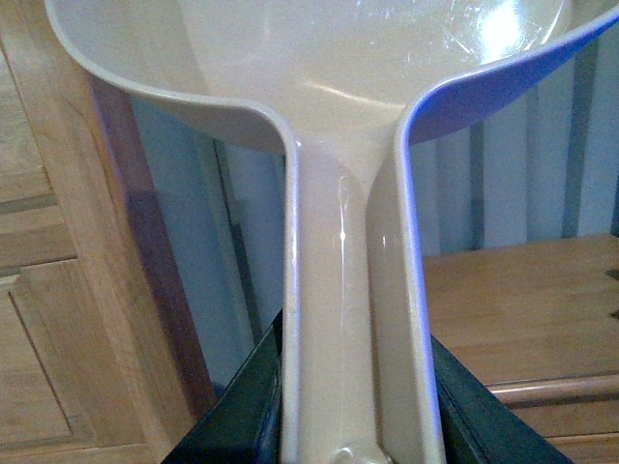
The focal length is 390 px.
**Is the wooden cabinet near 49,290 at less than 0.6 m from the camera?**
yes

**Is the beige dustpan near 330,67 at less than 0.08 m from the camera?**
no

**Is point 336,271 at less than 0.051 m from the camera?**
no

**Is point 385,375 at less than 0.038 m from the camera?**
no

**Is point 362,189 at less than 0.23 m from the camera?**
yes

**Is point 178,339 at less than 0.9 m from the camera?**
yes

